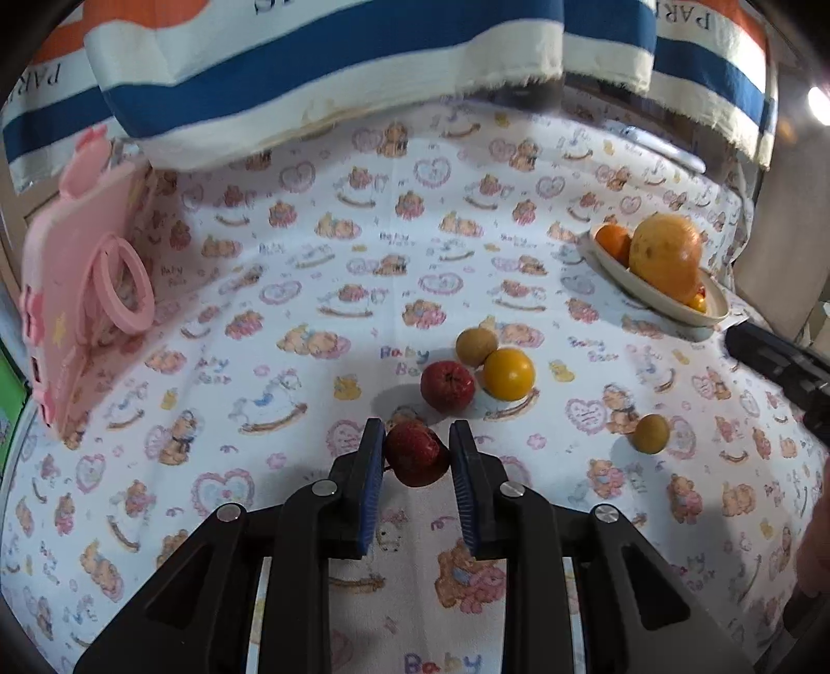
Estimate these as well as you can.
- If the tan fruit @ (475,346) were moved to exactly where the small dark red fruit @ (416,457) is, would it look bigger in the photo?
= yes
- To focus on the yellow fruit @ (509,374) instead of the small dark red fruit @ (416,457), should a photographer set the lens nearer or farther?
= farther
